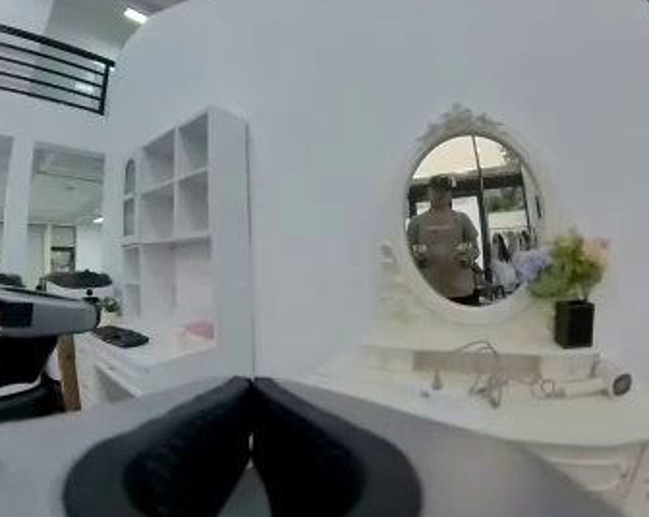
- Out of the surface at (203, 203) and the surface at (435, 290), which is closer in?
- the surface at (435, 290)
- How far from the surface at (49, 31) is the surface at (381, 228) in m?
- approximately 4.68m
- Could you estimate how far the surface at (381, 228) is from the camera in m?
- approximately 1.13m
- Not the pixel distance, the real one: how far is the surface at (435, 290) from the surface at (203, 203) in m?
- approximately 1.13m
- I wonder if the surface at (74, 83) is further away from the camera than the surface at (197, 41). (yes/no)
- yes
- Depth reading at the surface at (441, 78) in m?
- approximately 0.98m
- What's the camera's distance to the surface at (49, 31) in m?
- approximately 2.04m
